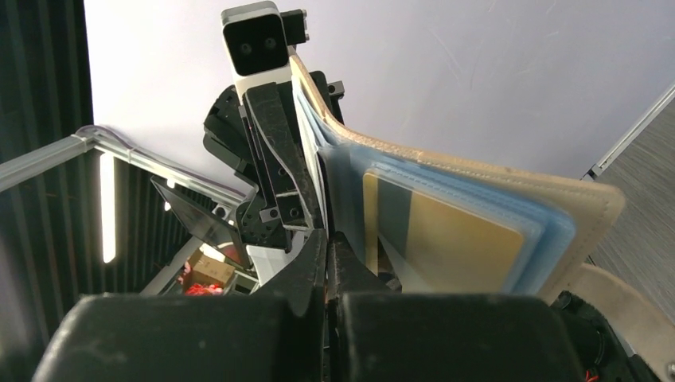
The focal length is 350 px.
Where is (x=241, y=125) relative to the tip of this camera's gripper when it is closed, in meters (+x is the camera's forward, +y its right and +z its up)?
(0.165, -0.081, 0.082)

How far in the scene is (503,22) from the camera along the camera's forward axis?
1.689ft

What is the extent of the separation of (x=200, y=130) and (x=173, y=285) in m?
3.97

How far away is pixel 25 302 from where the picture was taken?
96.29 inches

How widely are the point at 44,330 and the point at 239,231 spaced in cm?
345.4

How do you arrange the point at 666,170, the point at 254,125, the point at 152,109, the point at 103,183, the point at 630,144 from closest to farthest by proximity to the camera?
the point at 254,125, the point at 666,170, the point at 630,144, the point at 152,109, the point at 103,183

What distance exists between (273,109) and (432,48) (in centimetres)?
42.3

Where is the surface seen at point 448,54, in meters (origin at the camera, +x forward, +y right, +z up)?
(0.553, 0.186, 0.227)

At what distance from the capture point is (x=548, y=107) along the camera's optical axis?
564mm

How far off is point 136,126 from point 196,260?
374.9cm

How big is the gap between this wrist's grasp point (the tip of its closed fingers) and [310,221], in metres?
0.06

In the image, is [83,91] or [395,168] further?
[83,91]

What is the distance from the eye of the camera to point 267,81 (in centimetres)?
25.7

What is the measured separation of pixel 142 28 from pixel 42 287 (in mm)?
2851

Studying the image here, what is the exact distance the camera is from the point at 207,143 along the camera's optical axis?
34.2cm

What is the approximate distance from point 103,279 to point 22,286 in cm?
93.7

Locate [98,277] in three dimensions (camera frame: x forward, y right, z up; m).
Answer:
(3.191, -2.199, -0.769)

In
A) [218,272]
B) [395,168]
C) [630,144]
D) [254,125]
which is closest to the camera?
[395,168]

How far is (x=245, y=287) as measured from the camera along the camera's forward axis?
4335 mm

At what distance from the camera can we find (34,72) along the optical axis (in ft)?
5.99

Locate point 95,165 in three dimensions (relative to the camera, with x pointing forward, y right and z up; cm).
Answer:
(256.1, -178.8, 22.6)

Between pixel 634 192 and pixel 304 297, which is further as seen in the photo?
pixel 634 192

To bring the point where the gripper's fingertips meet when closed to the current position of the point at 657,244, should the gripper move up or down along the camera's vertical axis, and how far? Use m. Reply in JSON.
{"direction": "down", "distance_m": 0.037}

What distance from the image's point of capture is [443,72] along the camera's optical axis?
0.57 metres

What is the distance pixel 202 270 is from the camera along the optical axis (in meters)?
4.08

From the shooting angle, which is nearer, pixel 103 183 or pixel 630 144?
pixel 630 144

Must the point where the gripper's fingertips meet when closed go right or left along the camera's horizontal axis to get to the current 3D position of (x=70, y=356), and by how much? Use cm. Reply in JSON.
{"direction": "left", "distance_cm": 2.0}
